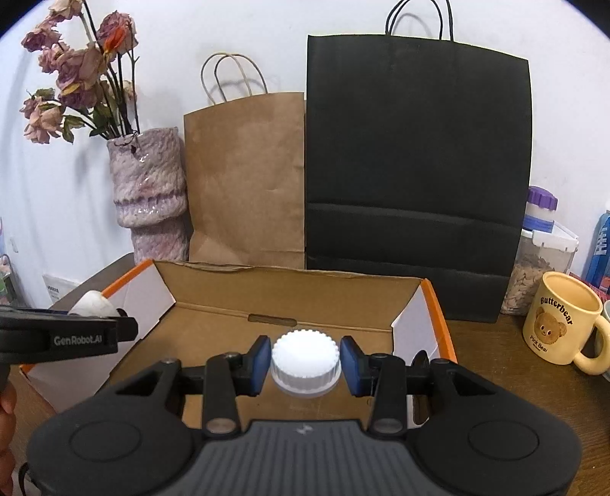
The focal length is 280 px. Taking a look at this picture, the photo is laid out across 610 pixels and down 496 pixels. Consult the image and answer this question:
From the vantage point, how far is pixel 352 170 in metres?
0.285

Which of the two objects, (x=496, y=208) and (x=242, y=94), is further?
(x=242, y=94)

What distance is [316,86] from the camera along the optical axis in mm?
253

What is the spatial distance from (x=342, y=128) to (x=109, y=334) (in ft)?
0.904

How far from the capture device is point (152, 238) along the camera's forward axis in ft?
1.351

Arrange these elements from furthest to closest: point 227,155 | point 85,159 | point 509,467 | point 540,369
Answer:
1. point 85,159
2. point 227,155
3. point 540,369
4. point 509,467

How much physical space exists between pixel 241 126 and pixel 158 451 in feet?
1.271

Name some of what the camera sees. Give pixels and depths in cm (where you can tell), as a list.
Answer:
- black bag [415, 160]: 26.1 cm
- bear mug [561, 324]
- ridged white cap [305, 361]: 12.7 cm

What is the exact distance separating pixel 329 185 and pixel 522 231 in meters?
0.237

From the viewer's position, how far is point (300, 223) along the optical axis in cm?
37.1

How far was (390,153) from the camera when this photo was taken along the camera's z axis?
26.6cm

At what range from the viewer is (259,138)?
1.120ft

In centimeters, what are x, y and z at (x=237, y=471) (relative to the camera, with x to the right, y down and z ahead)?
(-1.3, 3.6, 4.1)

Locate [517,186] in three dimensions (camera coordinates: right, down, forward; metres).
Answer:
(0.229, -0.096, 0.232)

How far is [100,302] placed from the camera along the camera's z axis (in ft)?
0.555

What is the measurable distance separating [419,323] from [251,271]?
0.597ft

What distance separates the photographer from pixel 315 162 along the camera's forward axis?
29.1 centimetres

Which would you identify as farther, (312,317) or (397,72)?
(312,317)
